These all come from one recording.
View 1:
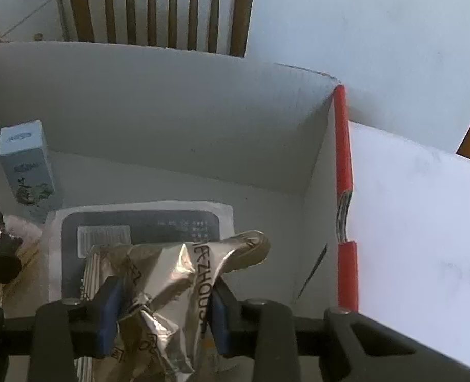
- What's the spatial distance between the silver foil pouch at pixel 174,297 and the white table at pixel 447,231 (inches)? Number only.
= 10.8
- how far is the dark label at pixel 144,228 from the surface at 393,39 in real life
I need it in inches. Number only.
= 37.7
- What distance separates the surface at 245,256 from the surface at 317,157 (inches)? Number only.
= 5.6
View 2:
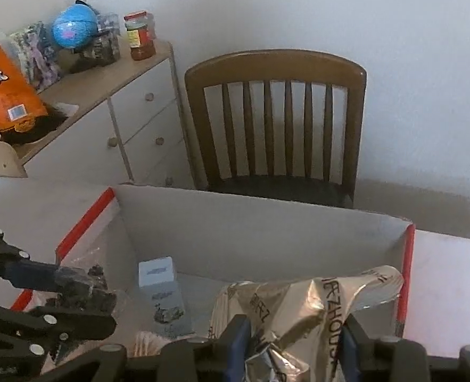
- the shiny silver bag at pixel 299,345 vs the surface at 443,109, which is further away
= surface at 443,109
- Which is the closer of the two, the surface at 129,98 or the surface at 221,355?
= surface at 221,355
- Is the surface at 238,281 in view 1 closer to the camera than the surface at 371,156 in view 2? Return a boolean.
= true
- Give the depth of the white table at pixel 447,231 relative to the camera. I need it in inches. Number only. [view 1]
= 12.0
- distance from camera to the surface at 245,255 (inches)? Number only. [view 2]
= 14.3
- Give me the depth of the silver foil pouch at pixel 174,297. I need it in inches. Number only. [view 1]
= 5.1
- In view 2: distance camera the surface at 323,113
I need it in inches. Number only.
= 39.7
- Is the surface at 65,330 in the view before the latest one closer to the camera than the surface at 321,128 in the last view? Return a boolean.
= true
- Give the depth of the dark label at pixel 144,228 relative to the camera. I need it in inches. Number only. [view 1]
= 7.9
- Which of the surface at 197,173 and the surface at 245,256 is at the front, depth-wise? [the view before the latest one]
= surface at 245,256
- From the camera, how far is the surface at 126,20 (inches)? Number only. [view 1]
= 35.0
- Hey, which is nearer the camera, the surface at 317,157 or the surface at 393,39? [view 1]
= surface at 317,157
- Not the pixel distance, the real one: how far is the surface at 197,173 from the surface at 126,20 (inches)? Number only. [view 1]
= 29.9
